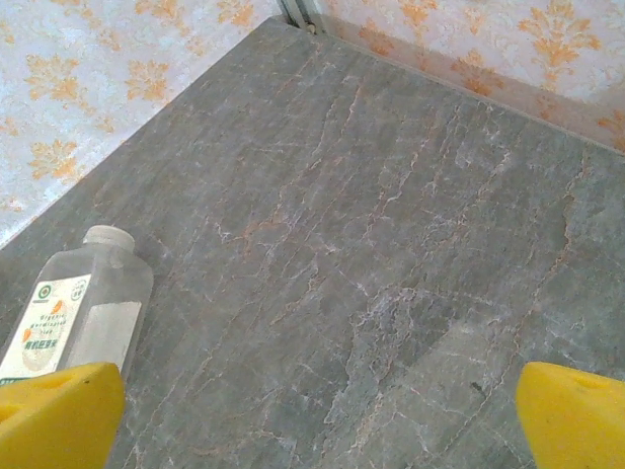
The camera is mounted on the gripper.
the square white-capped bottle near column 76, row 316 distance to camera (centimeters) = 28.2
the surface at column 166, row 179 distance to camera (centimeters) = 41.8
the surface at column 209, row 272 distance to camera (centimeters) = 32.9
the surface at column 191, row 32 distance to camera (centimeters) = 47.2
